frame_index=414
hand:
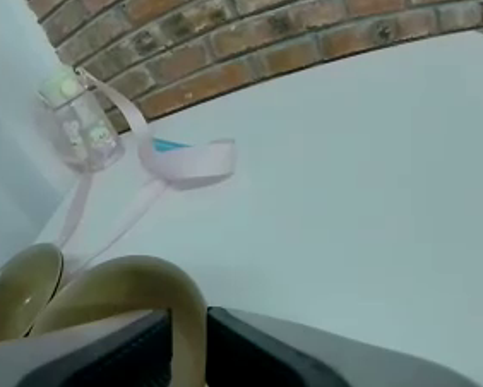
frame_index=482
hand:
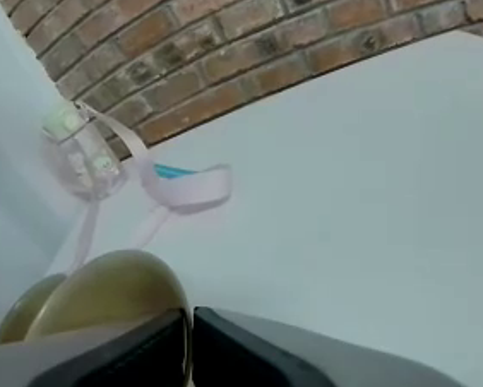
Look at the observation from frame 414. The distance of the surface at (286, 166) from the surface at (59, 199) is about 41 centimetres.
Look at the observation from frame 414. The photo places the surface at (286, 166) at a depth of 26 centimetres.
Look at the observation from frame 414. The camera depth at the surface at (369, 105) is 30 centimetres.
